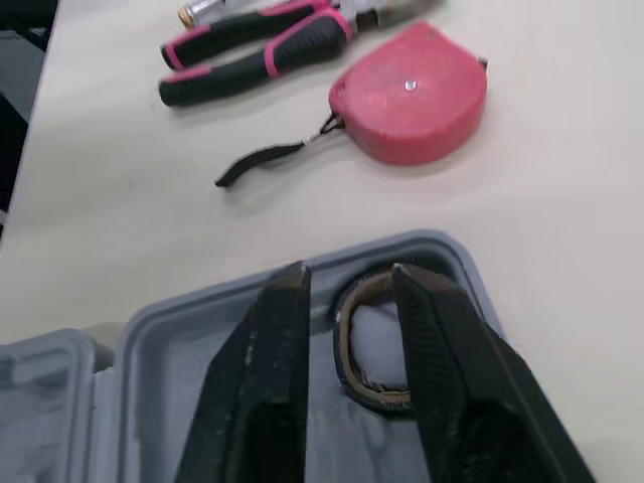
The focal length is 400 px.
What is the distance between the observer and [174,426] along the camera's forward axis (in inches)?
5.30

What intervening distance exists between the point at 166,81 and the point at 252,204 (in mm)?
87

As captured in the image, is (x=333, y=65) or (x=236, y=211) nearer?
(x=236, y=211)

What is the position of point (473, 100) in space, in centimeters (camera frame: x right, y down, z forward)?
(5.8, -5.6, 15.0)

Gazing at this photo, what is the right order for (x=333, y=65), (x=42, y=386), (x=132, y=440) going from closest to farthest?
(x=132, y=440) < (x=42, y=386) < (x=333, y=65)

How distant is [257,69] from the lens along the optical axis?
7.65 inches

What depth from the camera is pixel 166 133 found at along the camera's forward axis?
0.707ft

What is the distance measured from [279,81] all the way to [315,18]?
3.5 cm

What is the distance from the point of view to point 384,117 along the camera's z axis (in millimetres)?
157

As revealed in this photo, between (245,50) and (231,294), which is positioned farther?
(245,50)

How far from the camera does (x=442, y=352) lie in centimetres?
6.4

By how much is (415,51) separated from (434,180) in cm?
5.8

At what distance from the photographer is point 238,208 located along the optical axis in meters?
0.177

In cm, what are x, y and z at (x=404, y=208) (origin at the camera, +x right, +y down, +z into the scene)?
(3.3, -1.4, 15.8)

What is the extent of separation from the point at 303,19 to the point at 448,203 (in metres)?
0.132

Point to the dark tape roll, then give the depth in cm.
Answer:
(374, 395), 11.6 cm

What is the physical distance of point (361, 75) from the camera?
16.9 cm

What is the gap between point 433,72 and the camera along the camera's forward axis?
0.529ft
